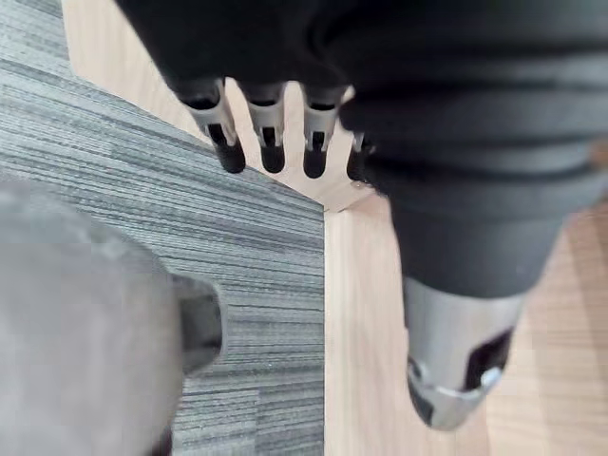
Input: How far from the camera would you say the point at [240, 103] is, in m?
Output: Approximately 0.330 m.
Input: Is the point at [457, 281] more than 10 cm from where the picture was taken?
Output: No.
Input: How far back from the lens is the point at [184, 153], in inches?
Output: Approximately 17.7 in.
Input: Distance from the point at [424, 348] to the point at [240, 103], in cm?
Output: Approximately 33.5 cm.
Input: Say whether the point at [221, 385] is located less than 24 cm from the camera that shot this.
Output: No.
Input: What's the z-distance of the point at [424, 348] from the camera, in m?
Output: Approximately 0.068 m.
